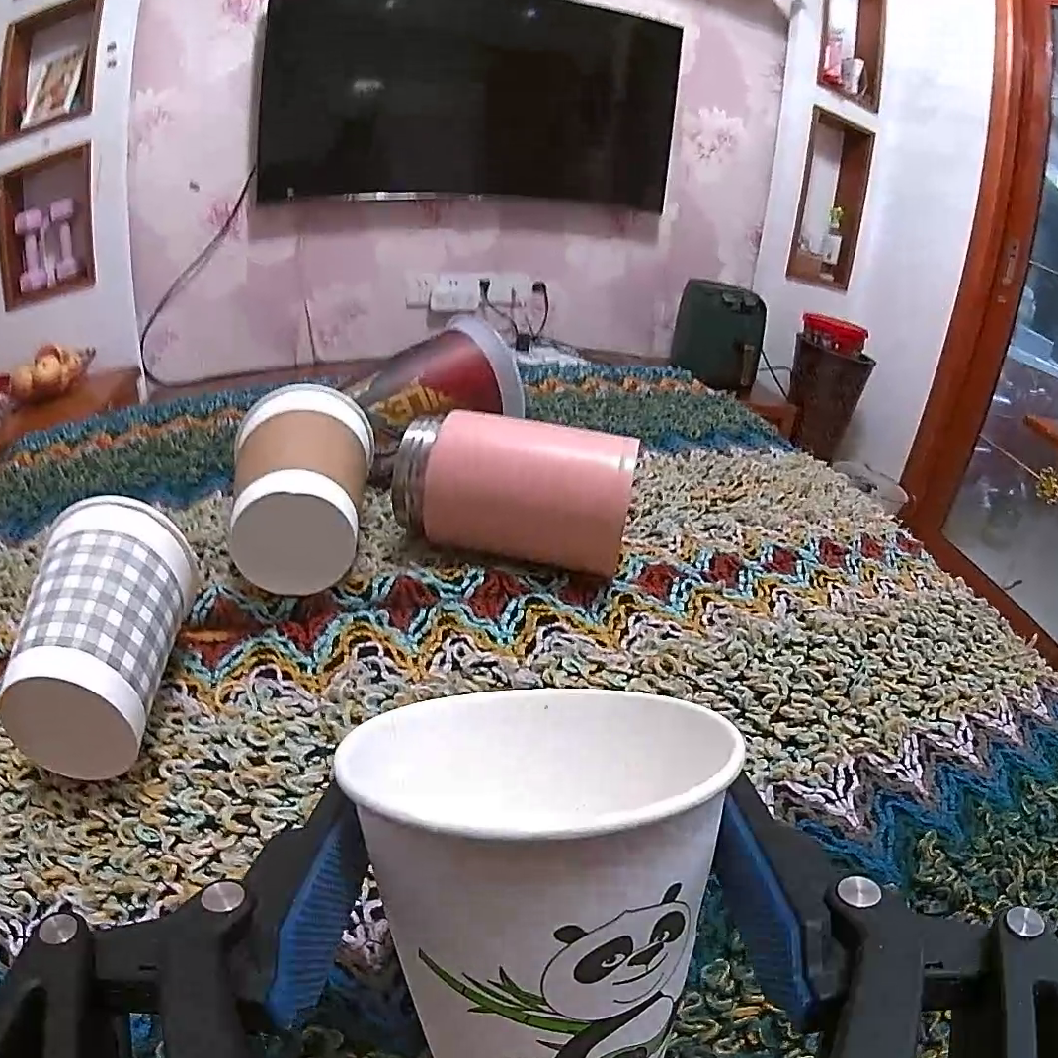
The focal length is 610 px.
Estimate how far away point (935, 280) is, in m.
1.356
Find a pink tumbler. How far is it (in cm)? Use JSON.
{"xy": [480, 481], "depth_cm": 24.9}
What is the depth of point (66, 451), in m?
0.369
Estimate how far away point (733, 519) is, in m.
0.339
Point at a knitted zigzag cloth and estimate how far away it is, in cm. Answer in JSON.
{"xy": [903, 726], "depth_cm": 21.8}
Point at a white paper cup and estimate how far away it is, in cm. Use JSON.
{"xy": [540, 833], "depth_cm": 7.1}
